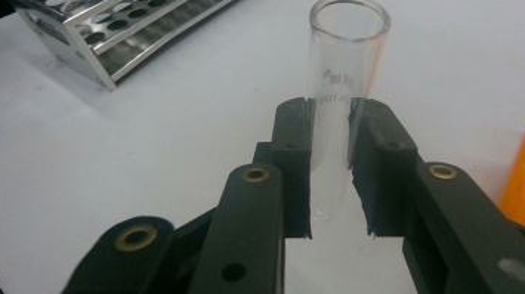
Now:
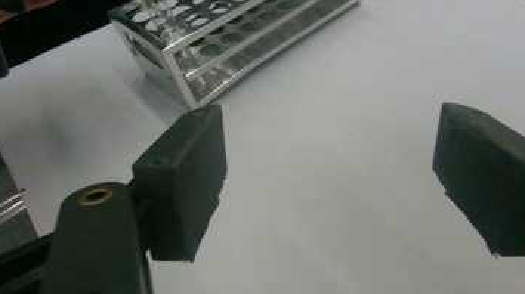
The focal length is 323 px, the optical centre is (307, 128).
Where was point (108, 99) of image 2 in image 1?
[17, 83]
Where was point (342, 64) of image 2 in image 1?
[251, 34]
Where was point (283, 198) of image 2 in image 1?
[193, 149]
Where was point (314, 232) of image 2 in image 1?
[220, 172]
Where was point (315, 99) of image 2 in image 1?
[225, 66]
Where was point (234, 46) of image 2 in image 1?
[141, 20]
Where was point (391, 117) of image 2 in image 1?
[292, 74]
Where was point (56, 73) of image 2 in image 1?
out of view
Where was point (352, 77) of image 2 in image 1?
[260, 44]
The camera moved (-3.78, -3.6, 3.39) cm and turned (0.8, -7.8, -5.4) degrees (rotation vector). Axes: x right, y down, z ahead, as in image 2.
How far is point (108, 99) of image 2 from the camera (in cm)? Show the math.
In image 1: (17, 83)
Lens distortion: small
Without the rotation = (17, 83) rotated by (-0.8, 7.8, 5.4) degrees = (93, 69)
Disparity in y = 69 - 99 = -30 px
Pixels from centre = 69 - 128 = -59 px
Depth = (focal length * move down - pixels from centre * move ahead) / disparity = (323 * (-3.6) - (-59) * 3.39) / (-30) = (-1162.8 - (-200.01)) / (-30) = -962.79 / (-30) = 32.1 cm
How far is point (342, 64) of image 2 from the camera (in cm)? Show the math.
In image 1: (251, 34)
Lens distortion: small
Without the rotation = (251, 34) rotated by (-0.8, 7.8, 5.4) degrees = (304, 37)
Disparity in x = 304 - 342 = -38 px
Pixels from centre = 304 - 307 = -3 px
Depth = (focal length * move right - pixels from centre * move ahead) / disparity = (323 * (-3.78) - (-3) * 3.39) / (-38) = (-1220.94 - (-10.17)) / (-38) = -1210.77 / (-38) = 31.9 cm
